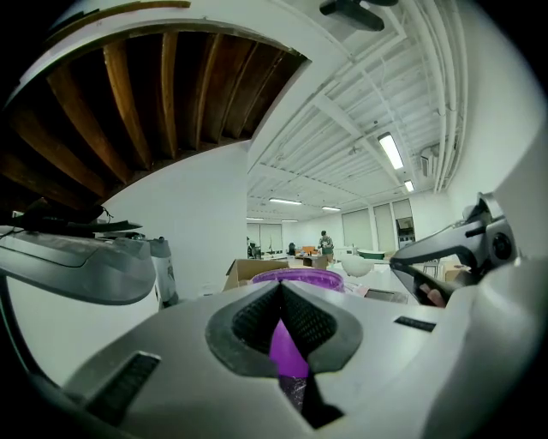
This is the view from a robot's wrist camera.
farther target (the surface at (x=321, y=125), the bowl located at (x=294, y=275))	The surface at (x=321, y=125)
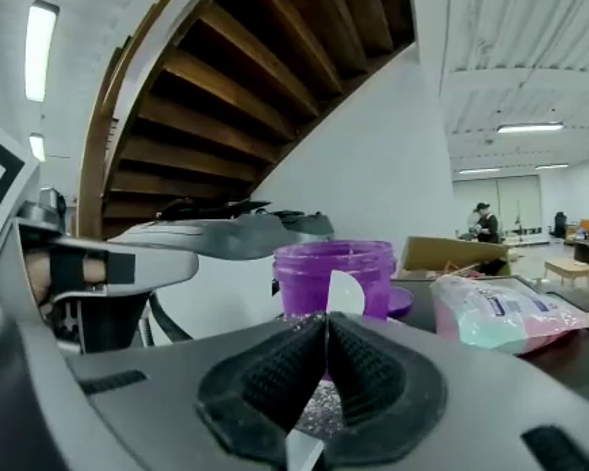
farther target (the surface at (x=424, y=194), the surface at (x=215, y=168))	The surface at (x=215, y=168)
